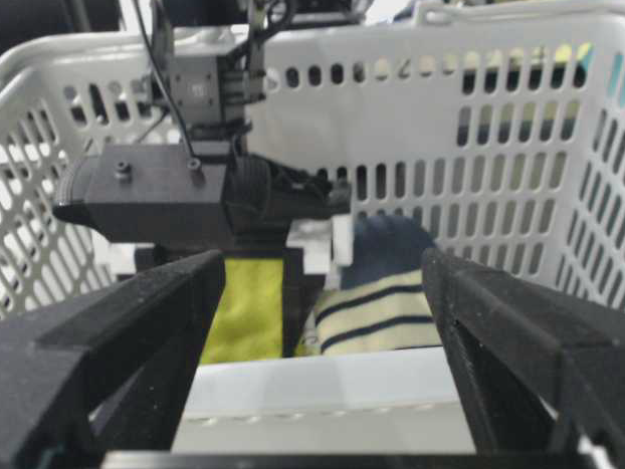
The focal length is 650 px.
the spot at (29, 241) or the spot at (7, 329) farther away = the spot at (29, 241)
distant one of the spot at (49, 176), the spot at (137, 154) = the spot at (49, 176)
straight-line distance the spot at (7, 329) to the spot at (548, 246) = 465 mm
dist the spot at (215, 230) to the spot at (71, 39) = 190 mm
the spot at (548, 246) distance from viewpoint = 501 mm
